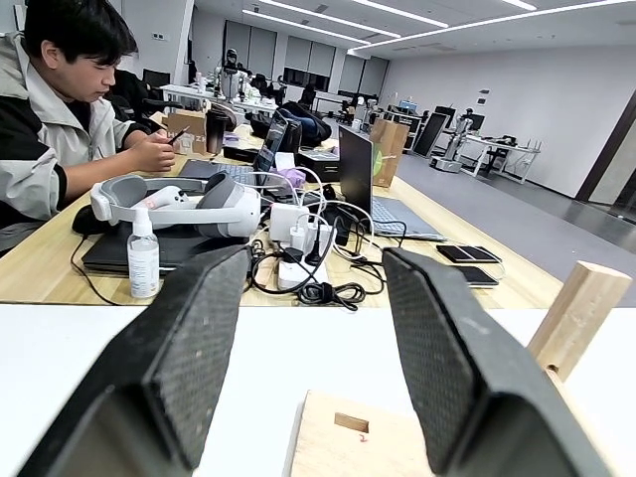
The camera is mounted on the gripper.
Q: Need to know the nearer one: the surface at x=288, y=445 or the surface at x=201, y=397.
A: the surface at x=201, y=397
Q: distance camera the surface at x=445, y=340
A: about 6.0 centimeters
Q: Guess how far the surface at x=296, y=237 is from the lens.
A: about 59.1 centimeters
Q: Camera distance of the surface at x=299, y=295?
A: about 50.6 centimeters
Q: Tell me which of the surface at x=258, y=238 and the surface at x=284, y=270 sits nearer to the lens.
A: the surface at x=284, y=270
